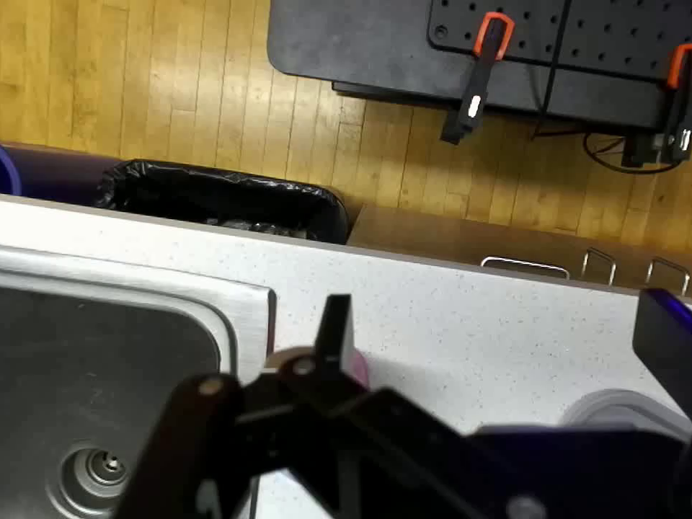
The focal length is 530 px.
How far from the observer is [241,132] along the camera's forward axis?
1340 millimetres

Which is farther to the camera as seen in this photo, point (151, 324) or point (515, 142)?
point (515, 142)

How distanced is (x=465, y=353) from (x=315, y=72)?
0.30 metres

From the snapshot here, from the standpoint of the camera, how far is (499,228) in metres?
1.22

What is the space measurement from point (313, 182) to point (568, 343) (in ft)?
3.13

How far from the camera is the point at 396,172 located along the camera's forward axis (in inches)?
52.32

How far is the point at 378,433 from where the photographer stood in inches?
3.40

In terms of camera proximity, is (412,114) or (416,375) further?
(412,114)

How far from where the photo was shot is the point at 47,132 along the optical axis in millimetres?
1375

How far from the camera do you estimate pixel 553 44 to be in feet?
1.55

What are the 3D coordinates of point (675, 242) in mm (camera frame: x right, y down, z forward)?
(859, -44, 1300)

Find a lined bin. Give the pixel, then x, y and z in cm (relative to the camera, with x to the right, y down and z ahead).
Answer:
[225, 194], at (-19.0, -10.3, 85.9)

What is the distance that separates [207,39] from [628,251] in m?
1.08

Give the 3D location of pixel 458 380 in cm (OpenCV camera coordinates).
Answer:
(10.9, 11.7, 50.2)

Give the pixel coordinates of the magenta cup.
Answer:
(361, 369)

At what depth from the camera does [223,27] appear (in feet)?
4.24

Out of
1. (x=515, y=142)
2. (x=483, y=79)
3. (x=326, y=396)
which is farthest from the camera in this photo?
(x=515, y=142)

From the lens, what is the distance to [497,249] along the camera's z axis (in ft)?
3.04

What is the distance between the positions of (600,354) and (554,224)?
90.3cm
